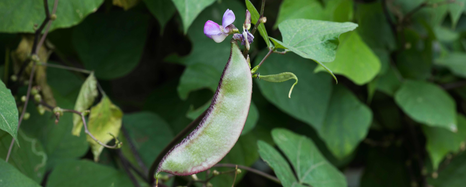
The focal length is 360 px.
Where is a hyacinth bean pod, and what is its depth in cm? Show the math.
Pixel: (215, 122)
Edge pixels: (183, 175), (249, 66)
Span in pixels = sqrt((249 - 183)^2 + (175 - 66)^2) = 127 px
Physical span ≈ 7.5 cm
Depth = focal length * physical span / span in pixels = 360 * 7.5 / 127 = 21.3 cm
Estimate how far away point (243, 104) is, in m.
0.212
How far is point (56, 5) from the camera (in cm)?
38.9
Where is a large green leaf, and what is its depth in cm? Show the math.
Pixel: (313, 37)
Edge pixels: (273, 39), (355, 28)
Span in pixels = sqrt((355 - 273)^2 + (39 - 28)^2) = 83 px
Physical span ≈ 6.3 cm
Depth = focal length * physical span / span in pixels = 360 * 6.3 / 83 = 27.3 cm
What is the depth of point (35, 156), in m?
0.387
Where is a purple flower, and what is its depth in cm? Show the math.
Pixel: (220, 29)
Edge pixels: (208, 37), (234, 16)
Span in pixels = sqrt((234 - 208)^2 + (37 - 16)^2) = 33 px
Physical span ≈ 2.0 cm
Depth = focal length * physical span / span in pixels = 360 * 2.0 / 33 = 21.8 cm
